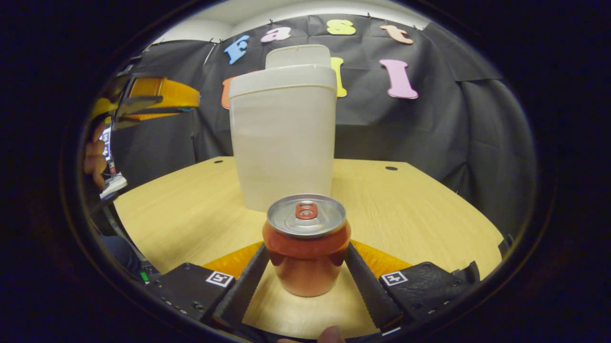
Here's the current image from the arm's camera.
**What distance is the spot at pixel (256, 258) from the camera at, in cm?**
~10.0 centimetres

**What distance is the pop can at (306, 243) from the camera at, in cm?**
~9.0 centimetres

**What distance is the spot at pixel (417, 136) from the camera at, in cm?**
~61.1 centimetres

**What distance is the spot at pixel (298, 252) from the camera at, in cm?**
~8.9 centimetres

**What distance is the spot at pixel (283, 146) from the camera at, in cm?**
~23.6 centimetres

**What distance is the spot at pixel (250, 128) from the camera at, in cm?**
~22.8 centimetres

